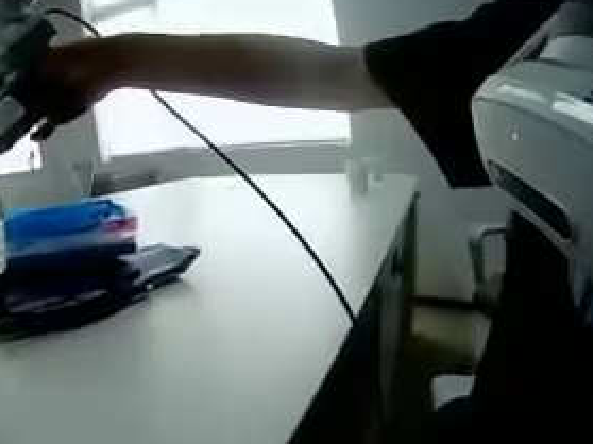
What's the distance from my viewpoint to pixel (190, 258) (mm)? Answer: 453 mm
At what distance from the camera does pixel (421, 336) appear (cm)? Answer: 211.6 cm
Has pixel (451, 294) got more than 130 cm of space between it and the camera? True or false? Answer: true
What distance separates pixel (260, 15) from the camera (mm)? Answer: 2551 mm
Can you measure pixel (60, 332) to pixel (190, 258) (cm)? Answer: 17.0 cm
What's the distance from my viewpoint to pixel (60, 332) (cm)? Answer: 30.7 cm
